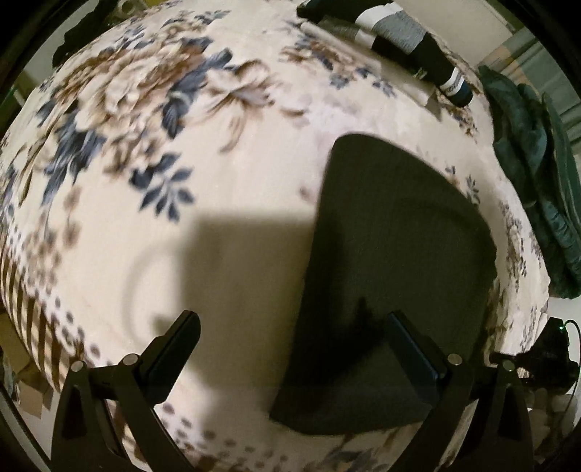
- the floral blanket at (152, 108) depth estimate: 166 millimetres
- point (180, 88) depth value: 178 millimetres
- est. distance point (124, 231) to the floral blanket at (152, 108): 134 millimetres
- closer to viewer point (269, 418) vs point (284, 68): Point (269, 418)
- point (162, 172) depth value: 160 millimetres
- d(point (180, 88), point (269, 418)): 337 millimetres
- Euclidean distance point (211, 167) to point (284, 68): 178 millimetres
